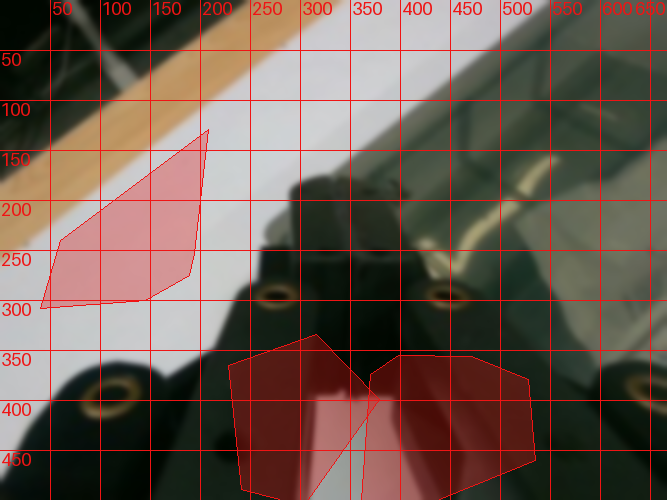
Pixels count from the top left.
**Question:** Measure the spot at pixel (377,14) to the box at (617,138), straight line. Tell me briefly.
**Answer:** About 16.4 cm apart.

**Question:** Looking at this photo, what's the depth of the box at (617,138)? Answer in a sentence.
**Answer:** The camera is 22.6 cm from the box at (617,138).

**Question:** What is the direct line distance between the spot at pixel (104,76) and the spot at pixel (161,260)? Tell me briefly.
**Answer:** Straight line: 153.1 cm.

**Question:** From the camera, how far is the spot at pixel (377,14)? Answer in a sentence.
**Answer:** It's about 31.3 cm away.

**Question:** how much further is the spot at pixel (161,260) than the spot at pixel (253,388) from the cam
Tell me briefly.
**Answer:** Around 19.2 cm deeper.

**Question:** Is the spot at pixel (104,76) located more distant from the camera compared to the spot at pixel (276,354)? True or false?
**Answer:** true

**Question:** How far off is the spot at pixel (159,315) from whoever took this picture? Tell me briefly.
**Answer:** 23.5 cm.

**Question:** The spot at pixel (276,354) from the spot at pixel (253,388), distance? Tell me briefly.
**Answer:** Looks like 0.7 cm.

